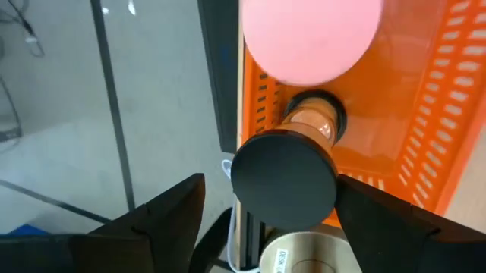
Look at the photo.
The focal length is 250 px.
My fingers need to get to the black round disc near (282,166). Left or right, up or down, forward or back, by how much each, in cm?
Right: 0.3cm, up: 1.6cm, back: 1.7cm.
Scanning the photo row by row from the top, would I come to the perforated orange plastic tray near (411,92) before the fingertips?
Yes.
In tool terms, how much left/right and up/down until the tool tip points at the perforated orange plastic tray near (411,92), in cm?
Right: 9.3cm, up: 3.1cm.
